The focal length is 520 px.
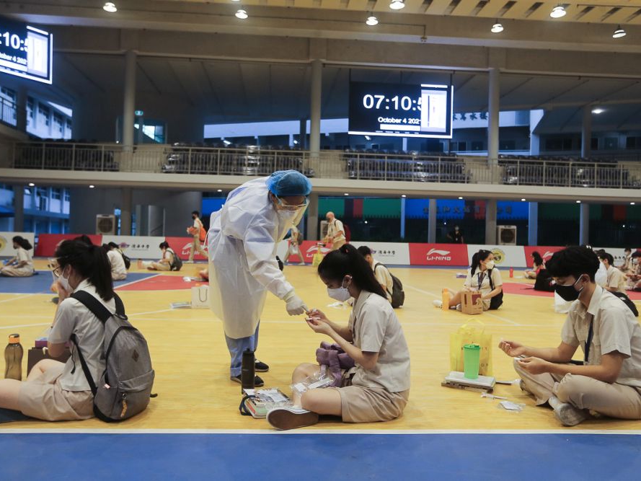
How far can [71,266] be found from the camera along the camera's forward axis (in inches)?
125

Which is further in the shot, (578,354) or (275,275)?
(578,354)

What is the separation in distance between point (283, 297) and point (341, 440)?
101 cm

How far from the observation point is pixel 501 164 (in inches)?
941

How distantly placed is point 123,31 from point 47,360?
2176cm

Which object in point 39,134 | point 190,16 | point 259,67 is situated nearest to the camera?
point 190,16

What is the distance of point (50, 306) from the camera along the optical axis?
7.93 meters

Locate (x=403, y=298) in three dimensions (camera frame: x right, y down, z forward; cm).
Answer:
(143, 101, 905)

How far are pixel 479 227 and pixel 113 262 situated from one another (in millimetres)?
27233

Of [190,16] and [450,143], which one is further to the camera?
[450,143]

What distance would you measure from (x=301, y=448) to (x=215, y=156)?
20.9 meters

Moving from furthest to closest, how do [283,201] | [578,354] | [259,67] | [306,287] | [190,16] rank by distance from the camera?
[259,67], [190,16], [306,287], [578,354], [283,201]

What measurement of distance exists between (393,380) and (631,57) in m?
26.2

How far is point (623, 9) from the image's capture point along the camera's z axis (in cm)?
1717

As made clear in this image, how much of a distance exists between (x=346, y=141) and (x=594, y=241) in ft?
57.4

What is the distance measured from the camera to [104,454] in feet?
9.15

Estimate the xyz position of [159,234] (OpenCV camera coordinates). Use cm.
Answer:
(-924, -33, 2976)

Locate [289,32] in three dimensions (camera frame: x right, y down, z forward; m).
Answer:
(-1.27, -8.50, 21.26)

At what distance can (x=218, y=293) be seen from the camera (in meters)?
4.25

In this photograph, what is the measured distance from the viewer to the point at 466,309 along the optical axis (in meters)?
8.66

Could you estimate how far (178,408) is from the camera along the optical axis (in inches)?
143

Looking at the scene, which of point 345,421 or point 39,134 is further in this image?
point 39,134

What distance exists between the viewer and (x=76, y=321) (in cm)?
311
